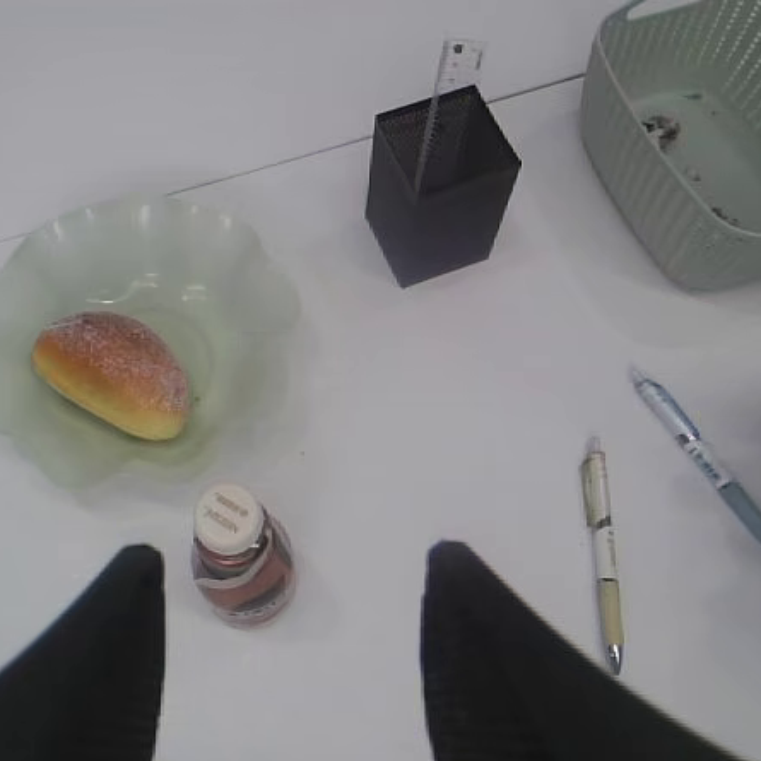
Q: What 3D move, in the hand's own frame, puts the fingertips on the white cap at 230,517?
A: left 1.0 inches, down 4.8 inches and forward 9.3 inches
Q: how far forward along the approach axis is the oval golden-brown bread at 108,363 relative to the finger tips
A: 15.8 inches
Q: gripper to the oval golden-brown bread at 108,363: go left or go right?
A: left
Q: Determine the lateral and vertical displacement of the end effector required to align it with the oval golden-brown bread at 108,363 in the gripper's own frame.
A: left 4.4 inches and down 4.2 inches
